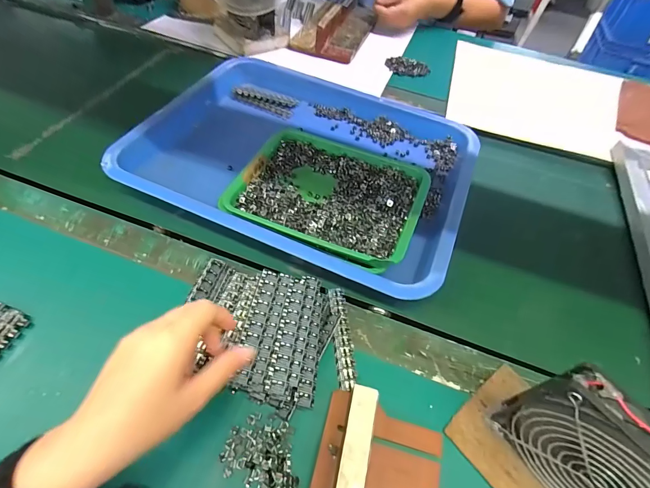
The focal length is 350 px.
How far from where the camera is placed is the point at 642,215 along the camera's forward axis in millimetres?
467

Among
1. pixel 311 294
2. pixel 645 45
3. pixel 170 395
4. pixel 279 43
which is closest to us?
pixel 170 395

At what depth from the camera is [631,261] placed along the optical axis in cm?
45.3

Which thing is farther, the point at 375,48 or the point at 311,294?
the point at 375,48

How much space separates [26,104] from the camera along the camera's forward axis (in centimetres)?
91.8

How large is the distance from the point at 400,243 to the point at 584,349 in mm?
235

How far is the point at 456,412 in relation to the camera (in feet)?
1.058

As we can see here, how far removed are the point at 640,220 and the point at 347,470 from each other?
0.492m

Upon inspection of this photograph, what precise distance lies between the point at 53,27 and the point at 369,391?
127.9cm

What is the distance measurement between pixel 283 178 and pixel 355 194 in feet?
0.322

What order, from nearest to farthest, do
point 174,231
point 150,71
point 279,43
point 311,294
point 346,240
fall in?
point 311,294 < point 346,240 < point 174,231 < point 150,71 < point 279,43

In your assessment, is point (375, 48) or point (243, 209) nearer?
point (243, 209)

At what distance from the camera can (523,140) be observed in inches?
25.13

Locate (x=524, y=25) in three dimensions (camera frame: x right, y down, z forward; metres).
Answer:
(1.088, -1.192, 1.918)

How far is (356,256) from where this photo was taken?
0.376 m

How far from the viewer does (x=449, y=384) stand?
33.9 cm

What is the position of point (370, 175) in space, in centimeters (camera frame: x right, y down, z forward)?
(5.9, -8.8, 45.4)

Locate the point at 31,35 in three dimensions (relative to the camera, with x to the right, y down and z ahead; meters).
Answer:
(-0.799, -0.568, 0.959)

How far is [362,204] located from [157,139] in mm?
306

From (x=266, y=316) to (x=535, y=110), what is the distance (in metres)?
0.662

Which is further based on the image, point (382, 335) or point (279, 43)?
point (279, 43)

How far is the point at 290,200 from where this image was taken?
421 millimetres

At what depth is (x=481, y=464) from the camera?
296mm
